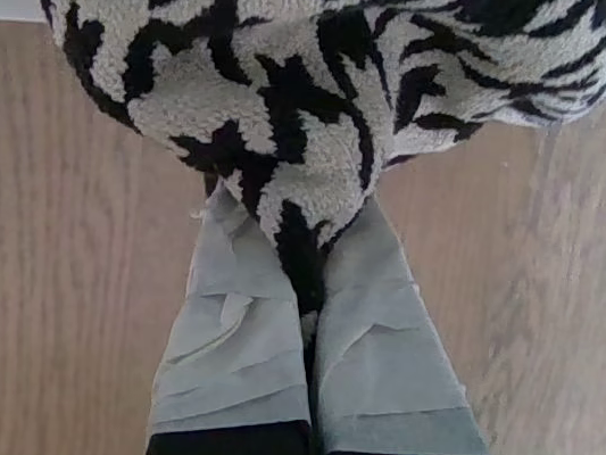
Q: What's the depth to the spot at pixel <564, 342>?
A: Approx. 585mm.
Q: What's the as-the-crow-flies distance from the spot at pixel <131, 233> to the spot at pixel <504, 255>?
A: Approx. 265mm.
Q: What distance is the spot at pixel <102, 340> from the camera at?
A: Approx. 352mm.
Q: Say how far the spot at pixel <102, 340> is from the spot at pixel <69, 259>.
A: Approx. 48mm.
